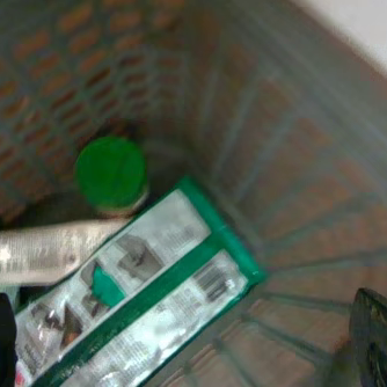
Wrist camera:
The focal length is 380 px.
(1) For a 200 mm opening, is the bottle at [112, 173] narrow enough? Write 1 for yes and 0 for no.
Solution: 1
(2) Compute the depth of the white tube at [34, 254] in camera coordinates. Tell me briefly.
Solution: Roughly 365 mm.
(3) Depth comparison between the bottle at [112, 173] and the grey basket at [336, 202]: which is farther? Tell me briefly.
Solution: The bottle, by depth.
